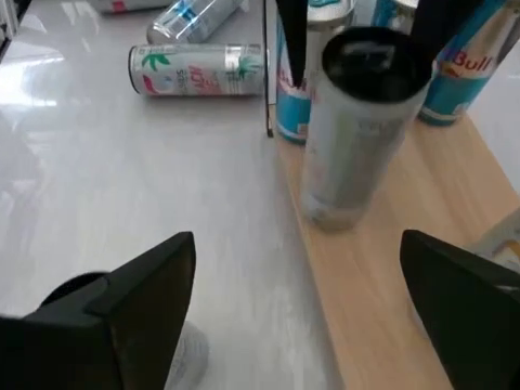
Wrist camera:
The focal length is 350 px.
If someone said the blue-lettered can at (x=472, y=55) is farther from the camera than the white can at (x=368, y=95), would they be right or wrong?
Right.

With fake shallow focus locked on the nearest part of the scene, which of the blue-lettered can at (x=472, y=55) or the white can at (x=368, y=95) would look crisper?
The white can.

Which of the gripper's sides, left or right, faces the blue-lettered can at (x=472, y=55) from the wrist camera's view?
Right.

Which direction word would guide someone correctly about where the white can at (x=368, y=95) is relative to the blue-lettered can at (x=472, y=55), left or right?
Left.

